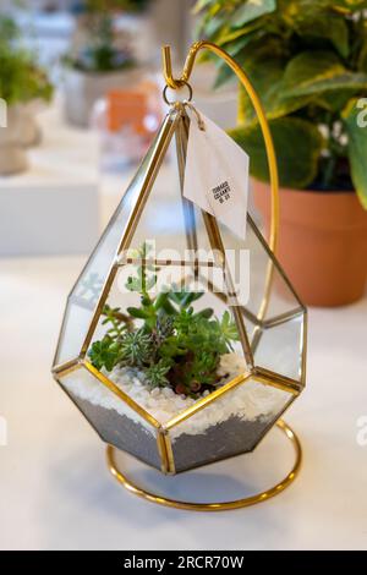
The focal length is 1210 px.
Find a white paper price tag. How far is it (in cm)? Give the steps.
Position in the image: (217, 174)
Edges: (198, 111), (240, 236)
Size in the image = √((240 − 198)² + (236 − 111)²) = 132 px
True size ≈ 6.6 cm
Depth = focal length × true size / size in the image = 1210 × 6.6 / 132 = 60.5 cm
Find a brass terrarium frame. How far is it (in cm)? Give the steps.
Position in the image: (218, 247)
Edges: (196, 508), (203, 42)
Size in the image = √((203 − 196)² + (508 − 42)²) = 466 px
True size ≈ 23.3 cm
Depth = focal length × true size / size in the image = 1210 × 23.3 / 466 = 60.5 cm
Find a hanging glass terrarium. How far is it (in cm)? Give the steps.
Position in the image: (181, 318)
Edges: (166, 50), (185, 469)
Size in the image = √((185 − 166)² + (469 − 50)²) = 419 px
True size ≈ 21.8 cm
Depth = focal length × true size / size in the image = 1210 × 21.8 / 419 = 63.0 cm
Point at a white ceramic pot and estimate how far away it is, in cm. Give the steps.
Position in the image: (91, 91)
Edges: (64, 107), (135, 69)
Size in the image = √((135 − 64)² + (107 − 69)²) = 81 px
True size ≈ 8.3 cm
Depth = focal length × true size / size in the image = 1210 × 8.3 / 81 = 124.0 cm
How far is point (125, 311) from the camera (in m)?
0.68
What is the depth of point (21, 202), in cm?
96.5
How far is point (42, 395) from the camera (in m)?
0.73
